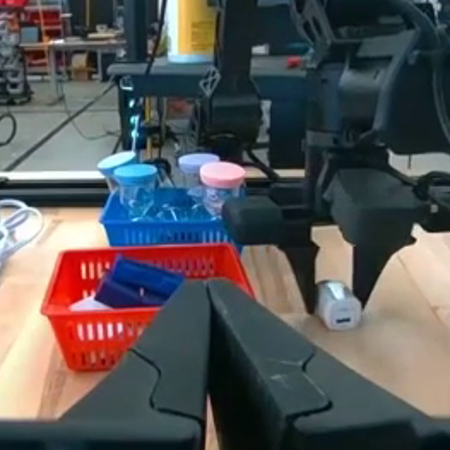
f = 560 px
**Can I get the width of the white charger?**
It measures about 33 millimeters.

